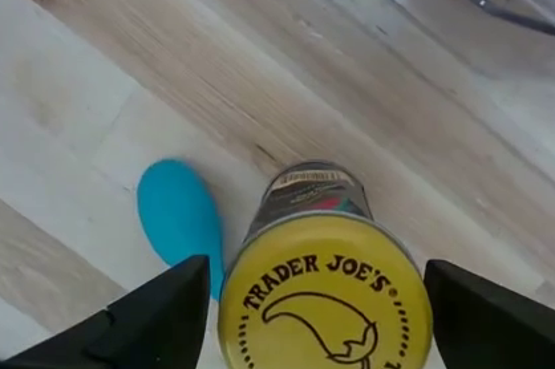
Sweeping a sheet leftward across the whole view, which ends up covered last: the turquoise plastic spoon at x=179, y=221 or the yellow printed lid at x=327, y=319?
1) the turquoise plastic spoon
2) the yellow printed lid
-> 1
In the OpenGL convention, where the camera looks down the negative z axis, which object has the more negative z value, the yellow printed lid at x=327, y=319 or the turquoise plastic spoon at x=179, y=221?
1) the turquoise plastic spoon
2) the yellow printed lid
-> 1
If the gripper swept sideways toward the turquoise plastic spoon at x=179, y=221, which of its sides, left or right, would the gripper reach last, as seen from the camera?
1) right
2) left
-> 2
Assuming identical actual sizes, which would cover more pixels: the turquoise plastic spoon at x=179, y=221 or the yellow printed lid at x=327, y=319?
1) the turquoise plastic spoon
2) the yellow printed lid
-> 2
